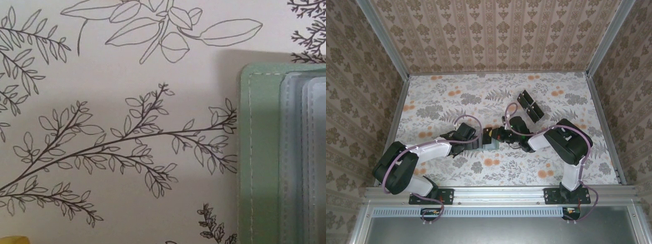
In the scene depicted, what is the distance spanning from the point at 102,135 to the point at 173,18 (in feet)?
0.143

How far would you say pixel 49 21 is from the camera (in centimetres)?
10.7

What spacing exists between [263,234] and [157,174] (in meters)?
0.038

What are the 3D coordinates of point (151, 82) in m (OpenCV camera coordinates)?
(-0.004, -0.013, 0.104)

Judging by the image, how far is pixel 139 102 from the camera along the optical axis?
104 mm

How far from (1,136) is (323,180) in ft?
0.336

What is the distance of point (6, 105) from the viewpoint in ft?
0.347

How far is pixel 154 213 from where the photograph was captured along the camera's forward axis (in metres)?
0.101

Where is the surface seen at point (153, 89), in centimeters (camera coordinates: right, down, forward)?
(-0.3, -1.0, 10.4)

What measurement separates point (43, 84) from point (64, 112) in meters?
0.011

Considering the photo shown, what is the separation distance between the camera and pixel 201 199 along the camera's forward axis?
100 millimetres

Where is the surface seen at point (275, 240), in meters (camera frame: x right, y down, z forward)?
(0.035, 0.036, 0.096)

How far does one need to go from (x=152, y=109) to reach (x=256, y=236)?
5.1 cm

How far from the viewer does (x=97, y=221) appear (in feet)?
0.333

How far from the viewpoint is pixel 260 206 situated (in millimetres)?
98

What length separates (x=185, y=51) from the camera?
0.105m

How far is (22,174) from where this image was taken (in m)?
0.104
